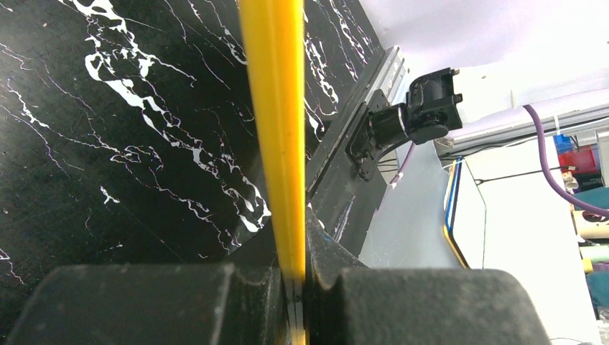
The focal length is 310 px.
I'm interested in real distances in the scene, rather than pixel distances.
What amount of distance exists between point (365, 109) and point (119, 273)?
21.02 inches

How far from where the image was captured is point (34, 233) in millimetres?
186

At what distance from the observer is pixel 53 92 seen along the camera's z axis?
20.7 centimetres

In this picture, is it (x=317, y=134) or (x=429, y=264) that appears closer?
(x=317, y=134)

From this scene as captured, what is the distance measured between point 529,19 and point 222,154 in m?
0.644

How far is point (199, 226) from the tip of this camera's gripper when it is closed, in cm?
14.7

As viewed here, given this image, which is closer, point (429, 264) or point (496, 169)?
point (429, 264)

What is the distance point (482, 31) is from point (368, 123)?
34.8 centimetres

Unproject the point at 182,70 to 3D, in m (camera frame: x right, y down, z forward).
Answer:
(-0.107, -0.097, 0.285)

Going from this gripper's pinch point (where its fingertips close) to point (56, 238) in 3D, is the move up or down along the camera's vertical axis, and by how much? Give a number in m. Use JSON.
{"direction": "down", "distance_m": 0.022}

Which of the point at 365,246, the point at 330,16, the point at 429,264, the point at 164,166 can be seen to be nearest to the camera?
the point at 164,166

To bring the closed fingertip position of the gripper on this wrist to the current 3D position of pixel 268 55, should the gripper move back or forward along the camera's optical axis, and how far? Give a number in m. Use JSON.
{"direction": "back", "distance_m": 0.110}

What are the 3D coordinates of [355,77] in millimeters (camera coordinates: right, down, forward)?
(100, -170, 542)

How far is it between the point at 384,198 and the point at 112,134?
42.0 cm

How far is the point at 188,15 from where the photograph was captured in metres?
0.301

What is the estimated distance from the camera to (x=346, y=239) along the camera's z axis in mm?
421

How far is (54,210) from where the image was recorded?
195 mm

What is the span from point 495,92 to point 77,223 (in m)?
0.463

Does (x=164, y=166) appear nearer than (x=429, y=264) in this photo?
Yes

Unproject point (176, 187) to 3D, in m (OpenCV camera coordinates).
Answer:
(-0.102, 0.010, 0.259)

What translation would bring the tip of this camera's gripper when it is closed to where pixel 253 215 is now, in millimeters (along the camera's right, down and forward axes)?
(-44, 22, 165)

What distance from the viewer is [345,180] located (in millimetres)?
452

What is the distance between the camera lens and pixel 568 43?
0.583 metres

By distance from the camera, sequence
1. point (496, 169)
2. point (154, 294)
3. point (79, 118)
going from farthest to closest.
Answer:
point (496, 169)
point (79, 118)
point (154, 294)

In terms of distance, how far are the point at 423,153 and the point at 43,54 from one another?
2.255 feet

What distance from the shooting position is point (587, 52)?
1.152 ft

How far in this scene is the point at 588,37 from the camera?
1.856 feet
